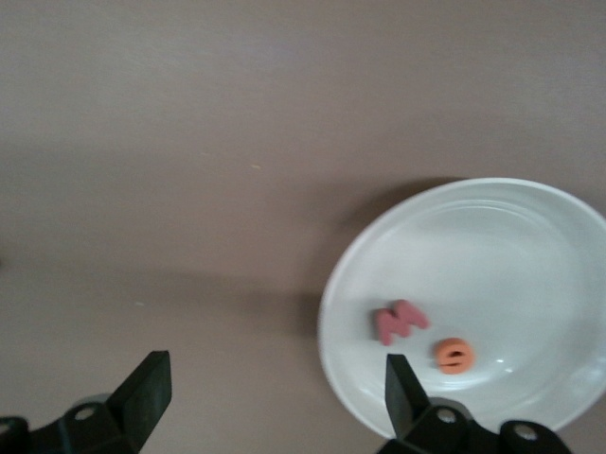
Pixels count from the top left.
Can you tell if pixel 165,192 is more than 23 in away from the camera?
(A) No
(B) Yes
(A)
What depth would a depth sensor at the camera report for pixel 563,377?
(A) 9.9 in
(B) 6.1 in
(A)
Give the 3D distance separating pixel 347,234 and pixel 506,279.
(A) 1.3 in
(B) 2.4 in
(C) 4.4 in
(C)
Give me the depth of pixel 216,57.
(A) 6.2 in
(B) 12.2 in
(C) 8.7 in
(C)
